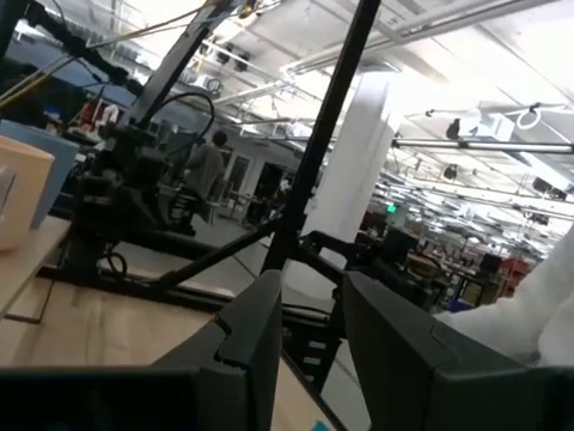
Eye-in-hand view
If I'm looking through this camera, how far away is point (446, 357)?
around 6.1 cm
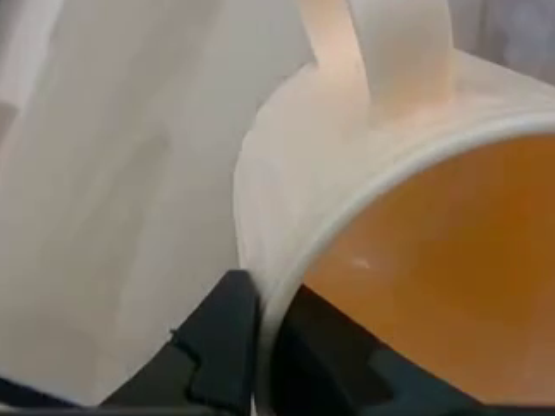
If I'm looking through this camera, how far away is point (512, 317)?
around 14.9 cm
